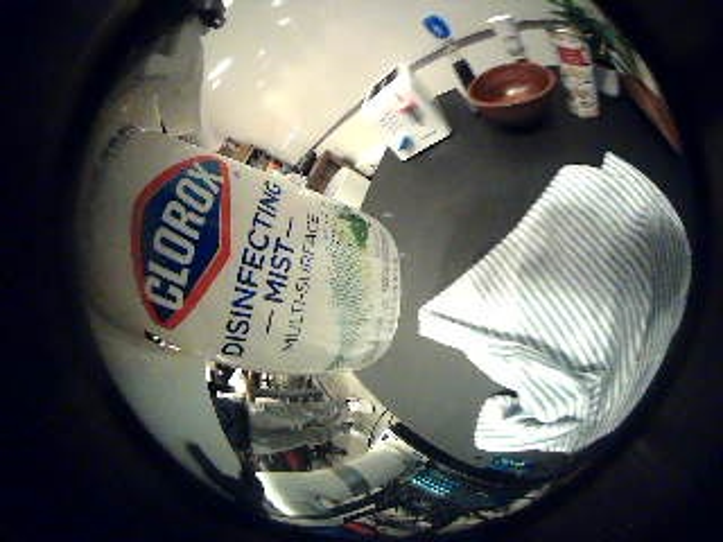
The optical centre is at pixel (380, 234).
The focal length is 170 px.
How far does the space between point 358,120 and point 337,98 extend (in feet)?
0.567

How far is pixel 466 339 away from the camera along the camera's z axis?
7.11 inches

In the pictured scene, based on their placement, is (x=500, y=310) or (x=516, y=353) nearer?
(x=516, y=353)

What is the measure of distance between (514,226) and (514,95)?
1.037 ft

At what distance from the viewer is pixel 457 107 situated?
1.379 ft

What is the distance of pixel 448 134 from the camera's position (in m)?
0.390

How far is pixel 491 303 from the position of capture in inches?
7.60

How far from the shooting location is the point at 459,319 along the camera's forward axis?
211 millimetres

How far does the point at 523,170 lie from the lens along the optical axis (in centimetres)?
22.9

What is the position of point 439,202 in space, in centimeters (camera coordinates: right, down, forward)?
(11.4, -5.2, 33.5)

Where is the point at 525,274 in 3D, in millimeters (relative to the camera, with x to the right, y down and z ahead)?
(186, 61, 176)

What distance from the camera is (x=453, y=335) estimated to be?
19.8 centimetres

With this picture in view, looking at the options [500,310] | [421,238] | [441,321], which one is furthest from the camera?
[421,238]

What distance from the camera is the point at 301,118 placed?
3.076 ft

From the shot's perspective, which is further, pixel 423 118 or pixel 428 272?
pixel 423 118

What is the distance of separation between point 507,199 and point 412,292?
0.227 m

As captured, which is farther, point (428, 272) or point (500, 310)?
point (428, 272)

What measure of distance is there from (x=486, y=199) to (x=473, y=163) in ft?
0.316

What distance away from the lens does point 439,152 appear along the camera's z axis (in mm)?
396

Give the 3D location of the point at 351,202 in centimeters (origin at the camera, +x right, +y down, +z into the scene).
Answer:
(-19.2, -15.2, 99.7)

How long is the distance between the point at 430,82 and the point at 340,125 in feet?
2.023

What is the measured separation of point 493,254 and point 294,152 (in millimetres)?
1693

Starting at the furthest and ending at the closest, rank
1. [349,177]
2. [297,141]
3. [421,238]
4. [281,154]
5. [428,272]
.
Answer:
[281,154] → [297,141] → [349,177] → [421,238] → [428,272]
